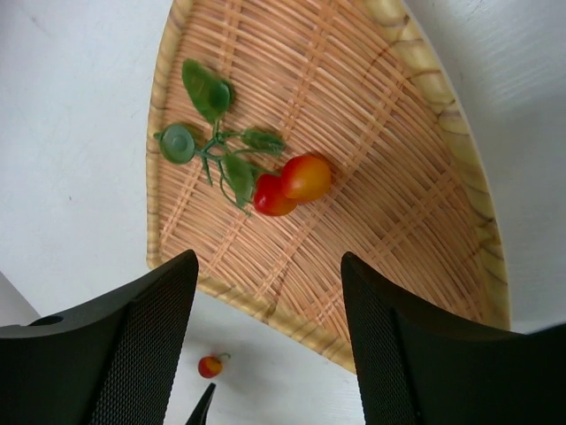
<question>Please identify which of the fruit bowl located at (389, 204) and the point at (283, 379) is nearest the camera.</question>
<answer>the fruit bowl located at (389, 204)</answer>
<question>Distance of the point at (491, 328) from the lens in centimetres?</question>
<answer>7.2 cm</answer>
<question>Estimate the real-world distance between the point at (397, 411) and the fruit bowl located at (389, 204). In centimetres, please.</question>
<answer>10.2 cm</answer>
